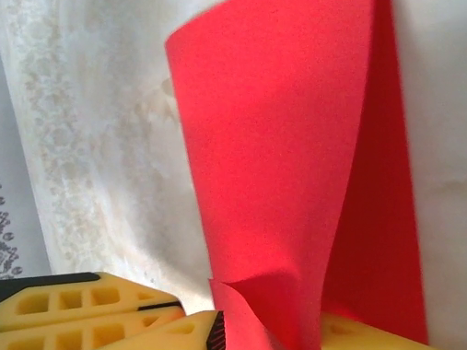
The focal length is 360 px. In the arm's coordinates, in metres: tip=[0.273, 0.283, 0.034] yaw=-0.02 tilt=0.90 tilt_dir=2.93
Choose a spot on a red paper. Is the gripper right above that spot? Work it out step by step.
Red paper: at (288, 66)
Where the gripper would land: (318, 298)
Gap right in the picture ≈ -0.015 m
Gap up in the picture ≈ 0.065 m
Picture right, in the arm's axes = (cos(yaw), sin(yaw)) = (cos(-0.02), sin(-0.02)) = (1.000, -0.020)
Picture up, in the arm's axes = (-sin(yaw), cos(yaw)) = (0.020, 1.000)
Move = gap right · picture right + gap up · picture up = -0.015 · (1.000, -0.020) + 0.065 · (0.020, 1.000) = (-0.014, 0.065) m
Goal = tip + move = (0.273, 0.283) + (-0.014, 0.065) = (0.259, 0.348) m
Length of the move = √((-0.014)² + 0.065²) = 0.066 m
Lined up (within 0.02 m)? 0.066 ≥ 0.02, so no
